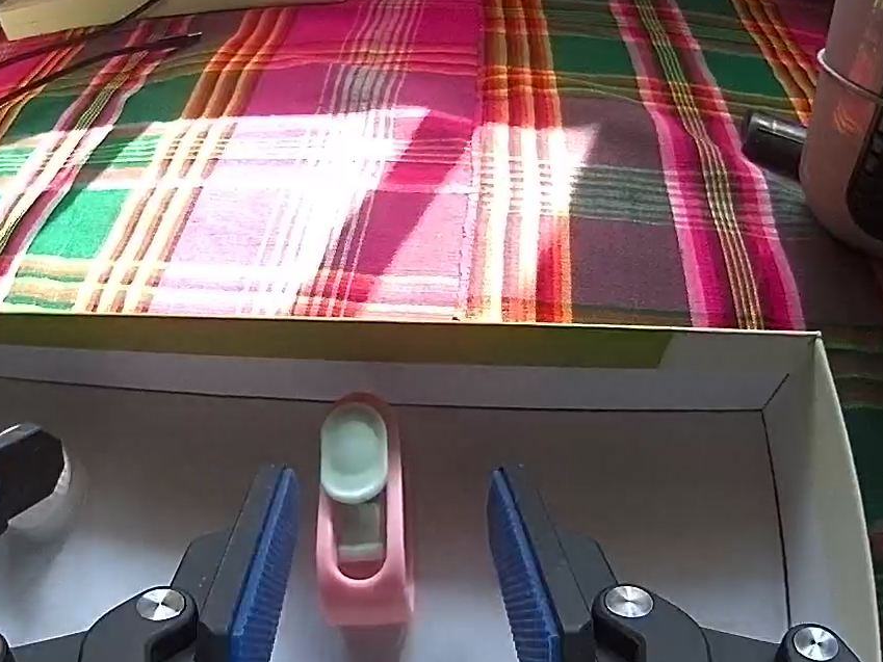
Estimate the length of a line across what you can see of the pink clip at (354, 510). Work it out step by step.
Actual size ~ 1.8 cm
Endpoints: (318, 514), (403, 506)
Size in pixels = sqrt((403 - 318)**2 + (514 - 506)**2) = 85 px
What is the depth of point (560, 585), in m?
0.081
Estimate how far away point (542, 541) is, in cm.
9.1
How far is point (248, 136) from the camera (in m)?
0.243
